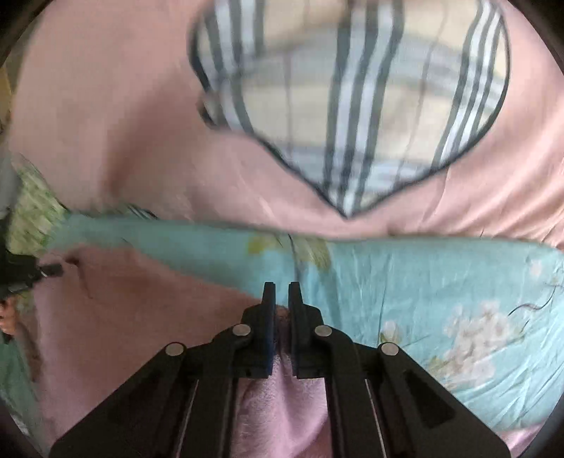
In the actual world, the spot at (143,287) is how far from the spot at (401,321)? Roughly is fine. 0.16 m.
From the spot at (434,233), how far is the spot at (273,172)? Roughly is fine. 0.14 m.
In the actual world, the spot at (335,164) is how far from the spot at (371,275)? Roughly is fine. 0.08 m.
Give me the range from the camera to the spot at (143,287). Roughly is fine. 0.11 m.
What distance is the spot at (401,321) from the camera at? Roughly is fine. 0.11 m.
Camera distance of the spot at (320,94)? Roughly is fine. 0.12 m.
Please tell me the depth of the spot at (335,164) as seen from the camera. Roughly is fine. 0.14 m.
